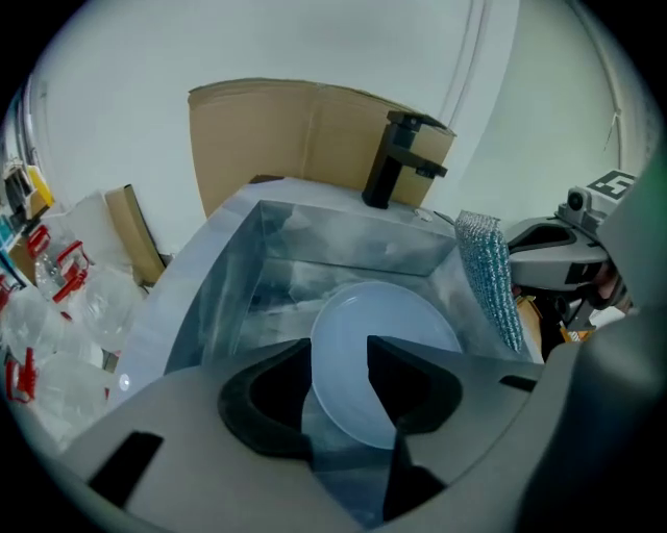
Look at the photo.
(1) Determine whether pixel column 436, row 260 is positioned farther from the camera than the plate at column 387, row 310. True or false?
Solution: true
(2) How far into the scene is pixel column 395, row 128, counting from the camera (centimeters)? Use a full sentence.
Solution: Relative to the camera, pixel column 395, row 128 sits at a depth of 18.7 cm.
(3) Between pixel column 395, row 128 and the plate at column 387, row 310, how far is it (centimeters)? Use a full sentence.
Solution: The distance of the plate at column 387, row 310 from pixel column 395, row 128 is about 30.0 cm.
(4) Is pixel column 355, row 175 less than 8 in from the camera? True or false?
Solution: false
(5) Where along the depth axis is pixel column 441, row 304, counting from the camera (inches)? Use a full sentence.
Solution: Relative to the camera, pixel column 441, row 304 sits at a depth of 12.7 in.
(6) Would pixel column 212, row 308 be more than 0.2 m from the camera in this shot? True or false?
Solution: false
